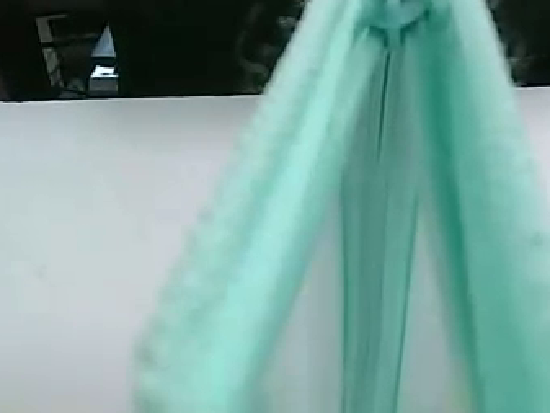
[request] Give the depth of the surface at (67, 10) relative to the camera. Tell me briefly.
[reply] Estimated at 1386 millimeters.
[request] Give the depth of the surface at (529, 100) relative to the camera. Tell me briefly.
[reply] Estimated at 513 millimeters.
[request] Give the depth of the surface at (15, 23) relative to the camera. Tell me briefly.
[reply] Estimated at 1349 millimeters.
